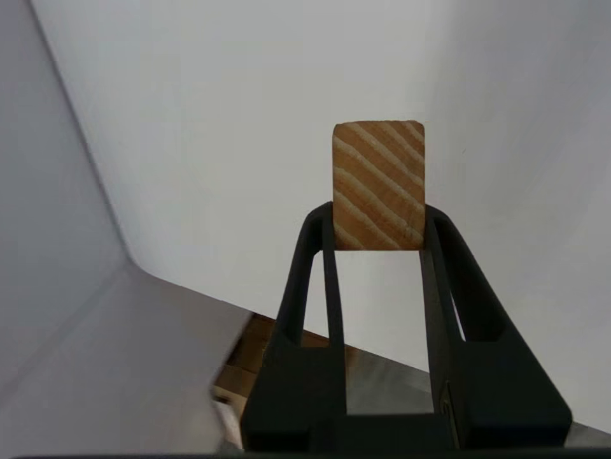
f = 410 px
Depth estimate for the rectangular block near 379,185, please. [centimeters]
10.7 cm
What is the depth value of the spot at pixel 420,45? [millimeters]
216 mm
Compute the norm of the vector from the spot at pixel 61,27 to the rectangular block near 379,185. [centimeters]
30.7 cm
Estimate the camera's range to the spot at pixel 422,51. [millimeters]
217 mm
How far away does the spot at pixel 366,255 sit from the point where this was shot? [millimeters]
336 mm
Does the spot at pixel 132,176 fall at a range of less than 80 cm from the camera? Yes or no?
Yes
